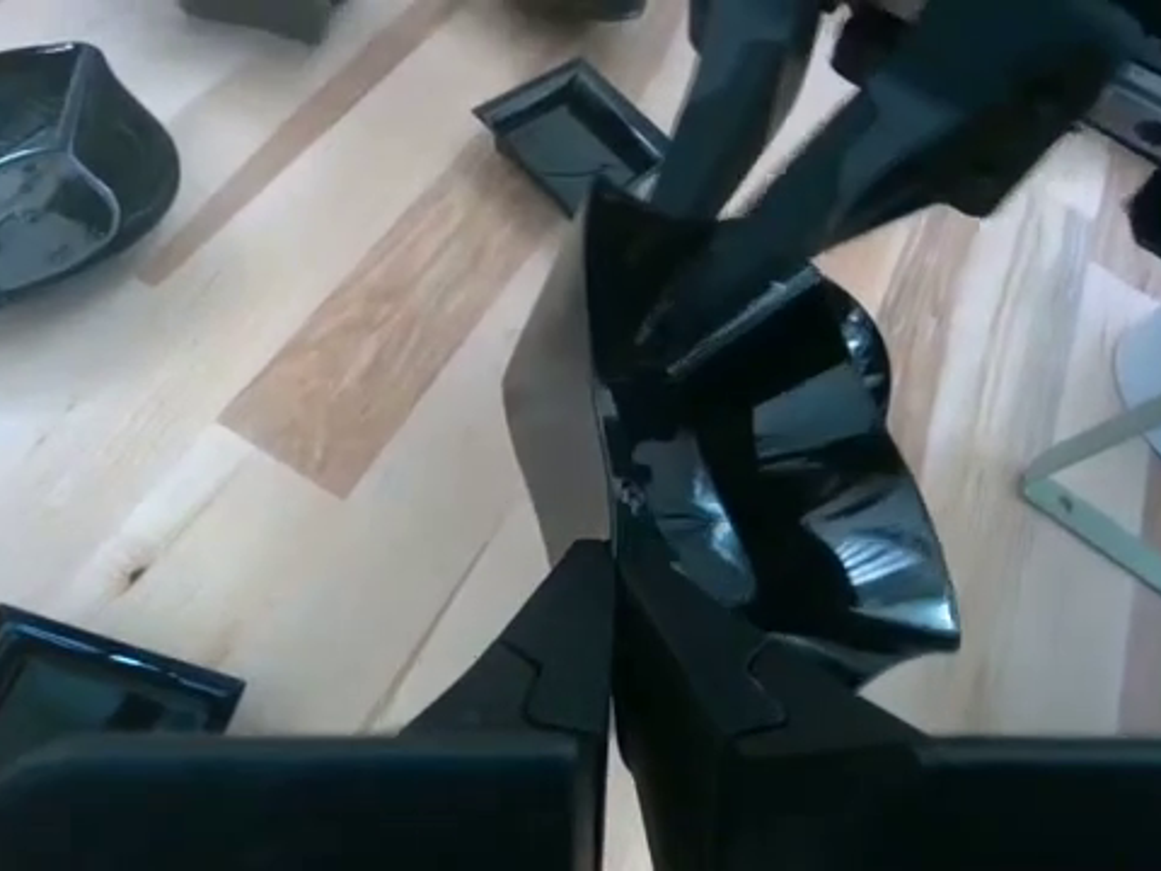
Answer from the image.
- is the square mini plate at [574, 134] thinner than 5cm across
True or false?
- False.
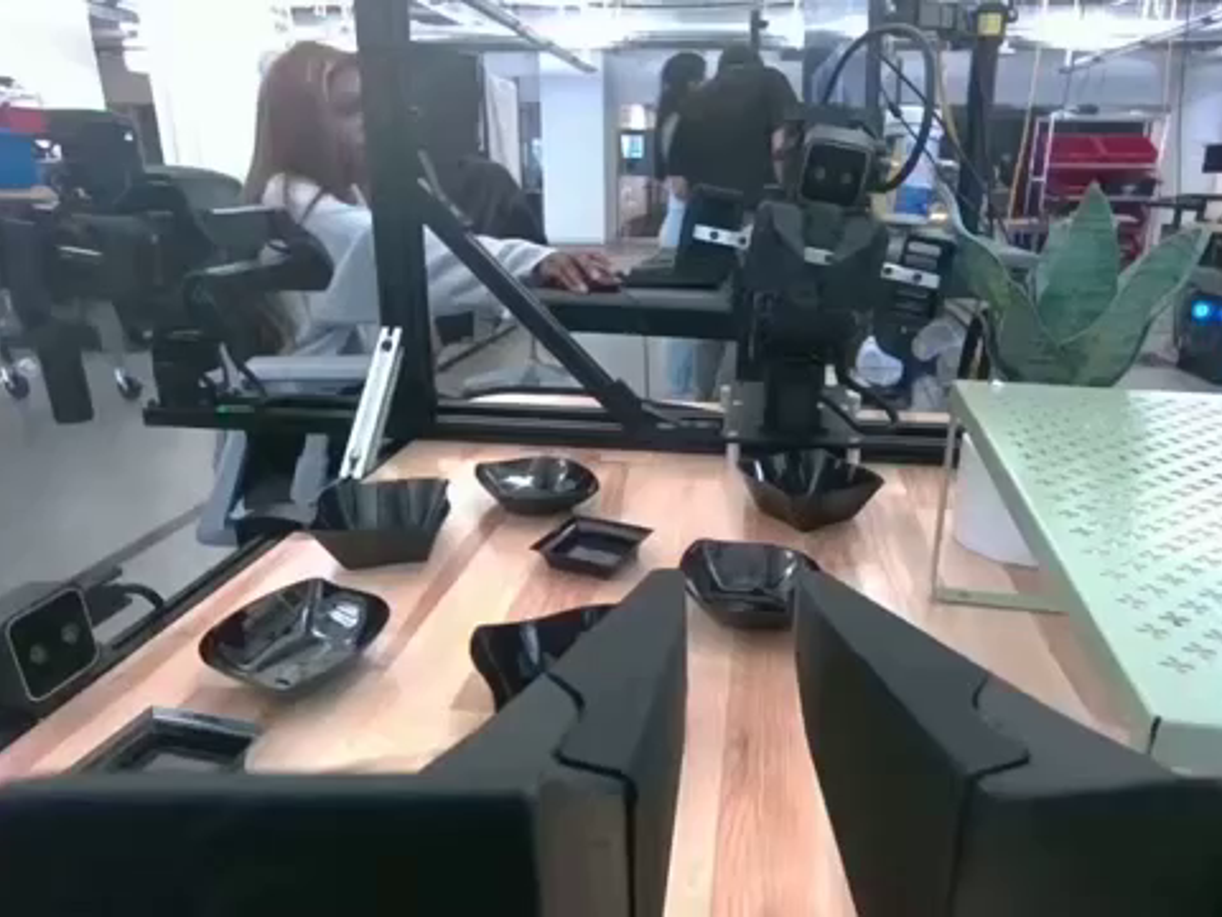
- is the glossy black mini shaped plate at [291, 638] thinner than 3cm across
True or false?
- False.
